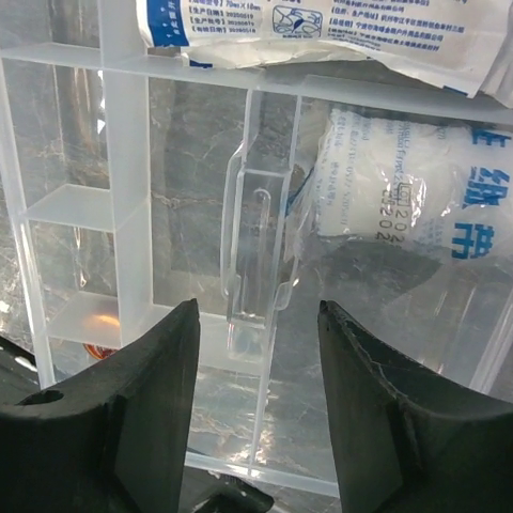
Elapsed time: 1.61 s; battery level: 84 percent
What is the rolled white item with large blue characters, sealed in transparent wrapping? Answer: A packaged bandage roll
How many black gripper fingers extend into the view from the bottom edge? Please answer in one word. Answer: Two
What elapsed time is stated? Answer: 1.61 s
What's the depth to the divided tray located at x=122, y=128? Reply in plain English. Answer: Close to 5.8 inches.
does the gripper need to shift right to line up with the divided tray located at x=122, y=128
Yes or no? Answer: no
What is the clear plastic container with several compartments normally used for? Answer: Storing and organizing small items
